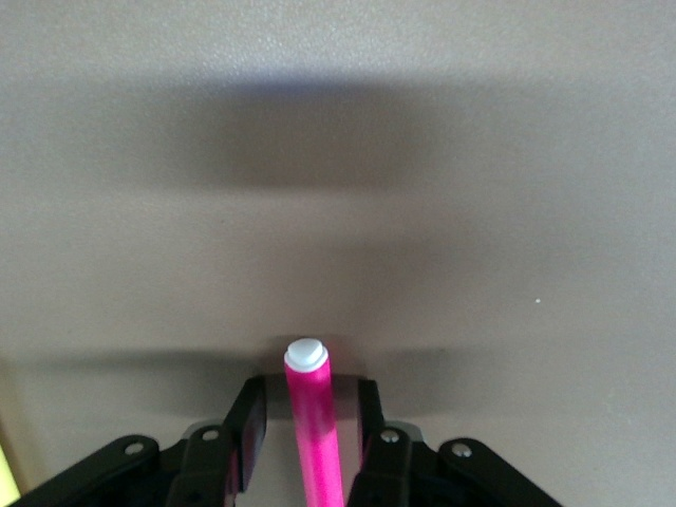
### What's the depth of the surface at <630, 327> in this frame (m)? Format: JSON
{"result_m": 0.151}

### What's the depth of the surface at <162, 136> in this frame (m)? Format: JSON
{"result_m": 0.122}

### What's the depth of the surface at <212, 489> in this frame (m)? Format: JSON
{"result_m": 0.088}

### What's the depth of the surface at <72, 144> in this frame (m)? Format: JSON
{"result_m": 0.122}

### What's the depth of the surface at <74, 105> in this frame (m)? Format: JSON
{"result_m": 0.118}

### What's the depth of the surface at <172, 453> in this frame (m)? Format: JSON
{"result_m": 0.115}

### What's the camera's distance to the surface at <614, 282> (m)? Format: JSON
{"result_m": 0.144}

